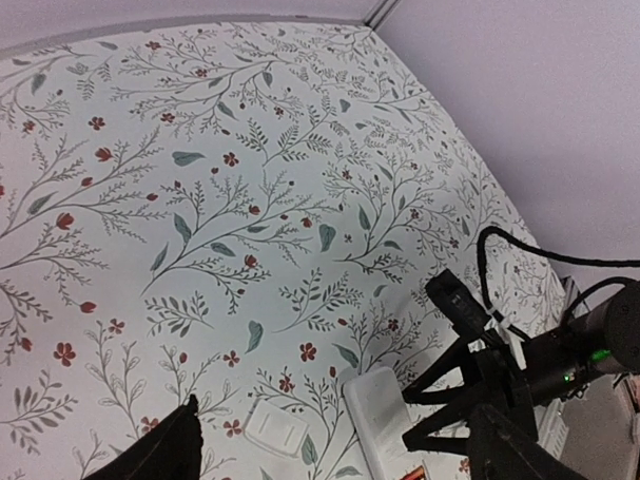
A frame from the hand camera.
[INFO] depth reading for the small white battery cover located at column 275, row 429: 25.5 centimetres
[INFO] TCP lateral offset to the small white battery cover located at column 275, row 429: left: 4.7 centimetres
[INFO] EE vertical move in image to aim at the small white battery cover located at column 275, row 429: down
